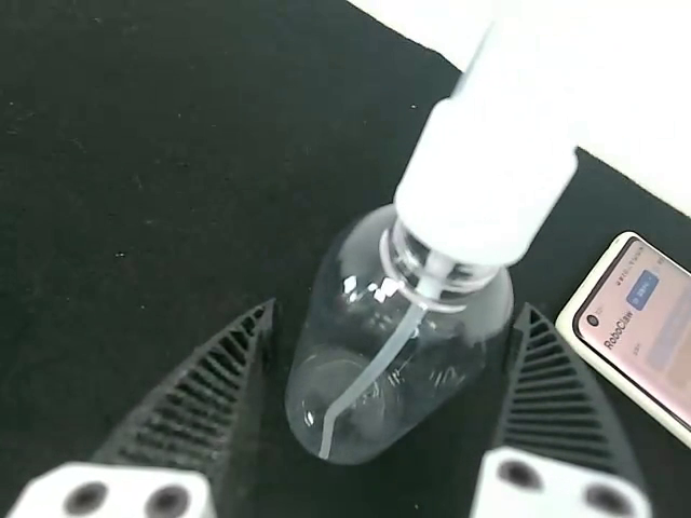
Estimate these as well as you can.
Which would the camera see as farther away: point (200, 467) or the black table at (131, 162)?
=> the black table at (131, 162)
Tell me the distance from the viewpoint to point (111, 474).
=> about 78 mm
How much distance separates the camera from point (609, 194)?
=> about 264 mm
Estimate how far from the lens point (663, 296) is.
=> about 219 mm
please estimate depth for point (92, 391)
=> about 157 mm
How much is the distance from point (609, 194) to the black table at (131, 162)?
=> about 240 mm
